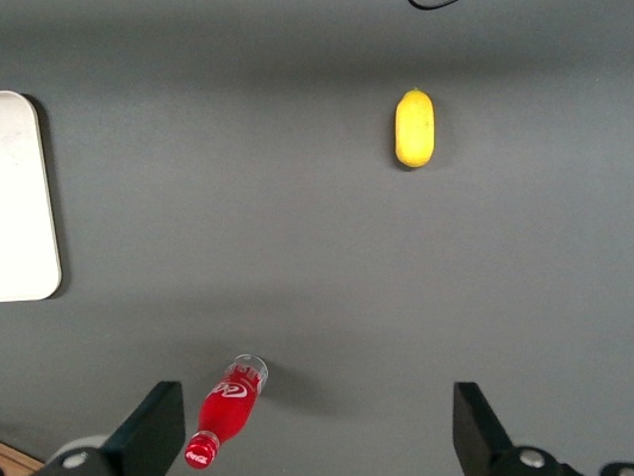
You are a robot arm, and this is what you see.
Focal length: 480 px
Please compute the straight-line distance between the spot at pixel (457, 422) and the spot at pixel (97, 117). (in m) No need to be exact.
Approximately 0.57 metres
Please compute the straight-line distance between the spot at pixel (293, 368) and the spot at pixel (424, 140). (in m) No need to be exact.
Approximately 0.33 metres
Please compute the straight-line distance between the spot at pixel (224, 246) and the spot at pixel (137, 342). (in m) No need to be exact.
Approximately 0.17 metres
